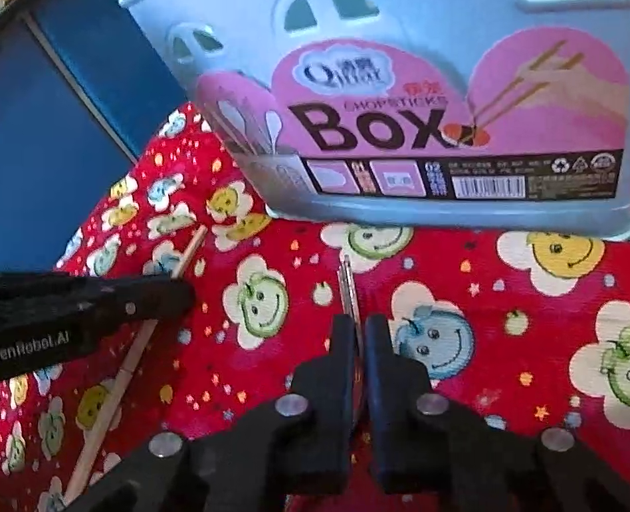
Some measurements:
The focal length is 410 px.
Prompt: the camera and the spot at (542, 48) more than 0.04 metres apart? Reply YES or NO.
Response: YES

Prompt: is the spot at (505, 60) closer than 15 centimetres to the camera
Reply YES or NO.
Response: YES

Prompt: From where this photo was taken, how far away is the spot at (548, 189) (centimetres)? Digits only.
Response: 12.3

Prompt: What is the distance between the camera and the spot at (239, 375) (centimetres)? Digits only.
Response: 16.6

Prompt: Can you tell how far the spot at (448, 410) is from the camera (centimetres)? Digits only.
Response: 7.6

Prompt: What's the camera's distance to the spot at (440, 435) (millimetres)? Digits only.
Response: 72

